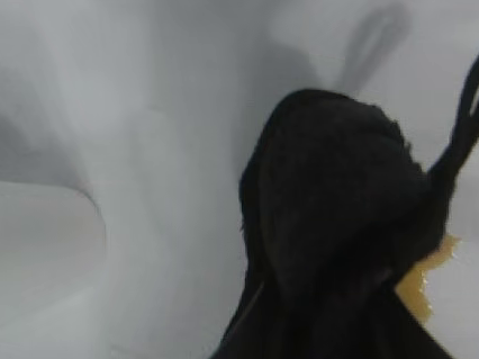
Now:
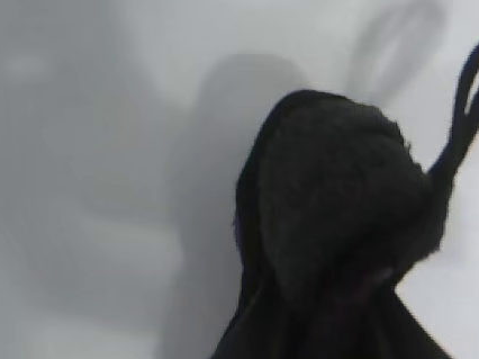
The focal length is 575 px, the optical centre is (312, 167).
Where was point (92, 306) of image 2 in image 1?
hidden
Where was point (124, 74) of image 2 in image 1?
[417, 78]
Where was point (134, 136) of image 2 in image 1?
[418, 126]
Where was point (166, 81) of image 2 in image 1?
[451, 85]
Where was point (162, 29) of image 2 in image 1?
[454, 45]
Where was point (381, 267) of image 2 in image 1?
on the gripper
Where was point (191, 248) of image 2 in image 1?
[453, 221]
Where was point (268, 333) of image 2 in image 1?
on the gripper
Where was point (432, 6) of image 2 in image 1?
out of view
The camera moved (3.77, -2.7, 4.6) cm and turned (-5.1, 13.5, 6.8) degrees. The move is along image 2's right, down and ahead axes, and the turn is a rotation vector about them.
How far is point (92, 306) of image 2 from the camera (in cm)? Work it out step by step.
Match in image 1: hidden, so can't triangulate
Depth ~ 17.7 cm
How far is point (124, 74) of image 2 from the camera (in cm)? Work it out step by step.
Match in image 1: (417, 78)
Lens distortion: small
With the camera's turn undone = (417, 78) rotated by (5.1, -13.5, -6.8) degrees = (267, 22)
Parallax in x = 267 - 124 = 143 px
Pixels from centre = 267 - 312 = -45 px
Depth = (focal length * move right - pixels from centre * move ahead) / parallax = (575 * 3.77 - (-45) * 4.6) / 143 = (2167.75 - (-207)) / 143 = 2374.75 / 143 = 16.6 cm
